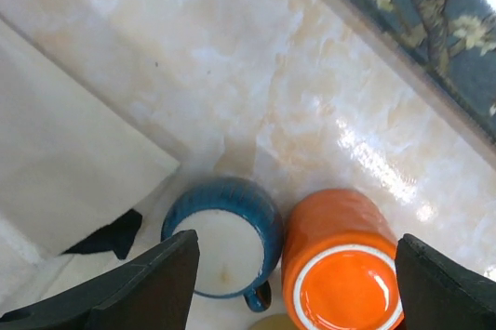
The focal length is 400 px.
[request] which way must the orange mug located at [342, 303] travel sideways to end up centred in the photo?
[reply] Left
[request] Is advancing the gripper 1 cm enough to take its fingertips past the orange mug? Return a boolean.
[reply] False
